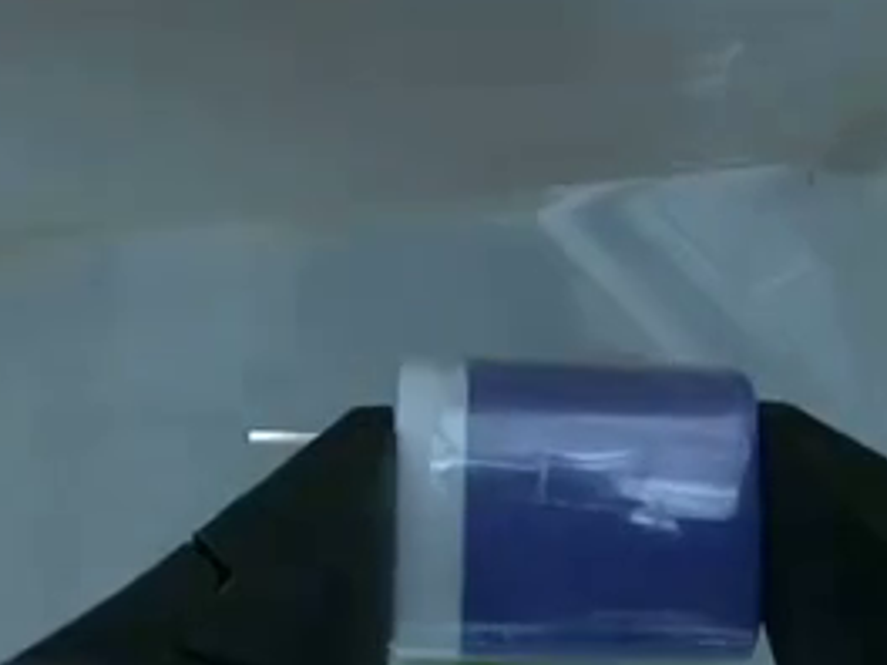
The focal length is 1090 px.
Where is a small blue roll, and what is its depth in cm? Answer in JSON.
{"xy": [579, 515], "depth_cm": 9.5}
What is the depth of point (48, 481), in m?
0.143
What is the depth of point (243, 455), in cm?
14.4
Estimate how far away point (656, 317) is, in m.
0.147
